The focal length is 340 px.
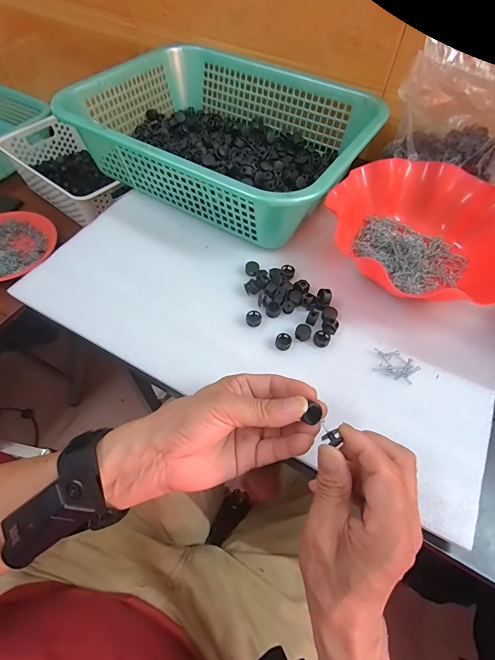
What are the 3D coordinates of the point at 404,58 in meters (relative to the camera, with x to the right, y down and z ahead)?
(0.211, -0.365, 0.462)

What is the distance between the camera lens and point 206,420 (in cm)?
24.7

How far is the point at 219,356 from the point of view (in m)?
0.362

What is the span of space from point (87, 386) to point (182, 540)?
0.674 metres

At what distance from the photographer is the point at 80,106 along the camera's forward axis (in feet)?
1.585

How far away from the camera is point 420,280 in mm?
412

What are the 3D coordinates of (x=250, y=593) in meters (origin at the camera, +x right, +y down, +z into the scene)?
(0.004, 0.305, 0.398)

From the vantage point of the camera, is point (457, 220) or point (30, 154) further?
point (30, 154)

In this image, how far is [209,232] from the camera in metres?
0.455

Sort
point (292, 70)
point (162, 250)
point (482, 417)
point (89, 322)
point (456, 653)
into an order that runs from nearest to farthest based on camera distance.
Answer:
point (482, 417) → point (89, 322) → point (162, 250) → point (292, 70) → point (456, 653)

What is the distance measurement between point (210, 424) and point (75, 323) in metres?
0.213

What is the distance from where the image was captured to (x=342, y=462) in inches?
9.12

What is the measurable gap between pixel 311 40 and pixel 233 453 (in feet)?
1.909

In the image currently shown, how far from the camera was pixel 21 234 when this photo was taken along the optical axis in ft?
2.437

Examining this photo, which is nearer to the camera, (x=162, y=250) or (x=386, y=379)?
(x=386, y=379)

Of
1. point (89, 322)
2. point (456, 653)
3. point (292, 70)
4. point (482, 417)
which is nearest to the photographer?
point (482, 417)

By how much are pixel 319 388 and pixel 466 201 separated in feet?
1.033

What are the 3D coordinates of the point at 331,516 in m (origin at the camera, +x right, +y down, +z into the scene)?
(0.055, 0.122, 0.225)

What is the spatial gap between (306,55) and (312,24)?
0.038 meters

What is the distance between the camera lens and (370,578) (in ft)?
0.659

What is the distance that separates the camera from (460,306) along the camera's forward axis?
0.409 meters

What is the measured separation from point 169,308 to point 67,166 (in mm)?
553
